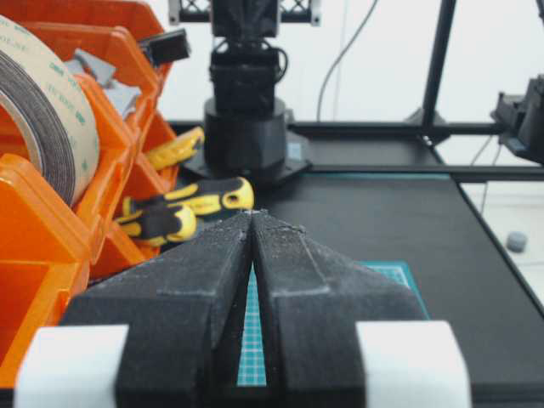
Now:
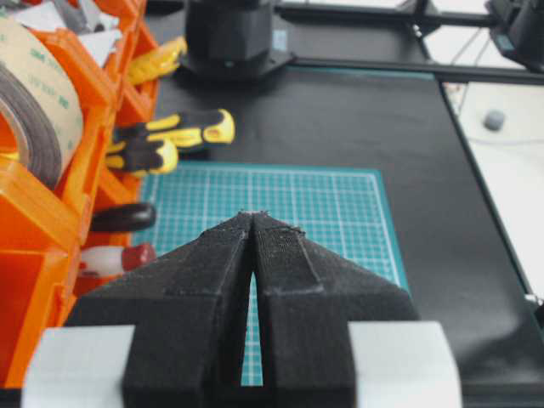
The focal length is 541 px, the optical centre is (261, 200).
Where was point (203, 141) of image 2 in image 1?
[222, 208]
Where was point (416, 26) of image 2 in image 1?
[426, 137]
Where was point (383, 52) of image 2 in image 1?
[397, 159]
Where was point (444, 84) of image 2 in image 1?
[462, 184]
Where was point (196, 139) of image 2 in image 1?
[215, 206]
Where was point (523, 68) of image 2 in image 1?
[537, 165]
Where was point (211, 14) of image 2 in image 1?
[227, 125]
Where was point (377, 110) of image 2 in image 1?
[397, 208]
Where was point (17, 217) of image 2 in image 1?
[23, 213]
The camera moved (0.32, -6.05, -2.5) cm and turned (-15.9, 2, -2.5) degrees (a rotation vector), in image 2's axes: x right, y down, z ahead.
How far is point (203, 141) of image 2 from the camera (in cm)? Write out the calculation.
Same point in image 1: (222, 208)
Lens distortion: small
Corrected for the turn = (222, 208) rotated by (15.9, -2, 2.5) degrees = (204, 52)
Disparity in y = 52 - 141 = -89 px
Pixels from centre = 52 - 200 = -148 px
Depth = (focal length · move down - pixels from centre · move ahead) / disparity = (541 · (-6.05) - (-148) · (-2.5)) / (-89) = (-3273.05 - 370) / (-89) = -3643.05 / (-89) = 40.9 cm
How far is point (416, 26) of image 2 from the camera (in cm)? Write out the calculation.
Same point in image 1: (426, 137)
Lens distortion: small
Corrected for the turn = (426, 137) rotated by (15.9, -2, 2.5) degrees = (423, -15)
Disparity in y = -15 - 26 = -41 px
Pixels from centre = -15 - 200 = -215 px
Depth = (focal length · move down - pixels from centre · move ahead) / disparity = (541 · (-6.05) - (-215) · (-2.5)) / (-41) = (-3273.05 - 537.5) / (-41) = -3810.55 / (-41) = 92.9 cm
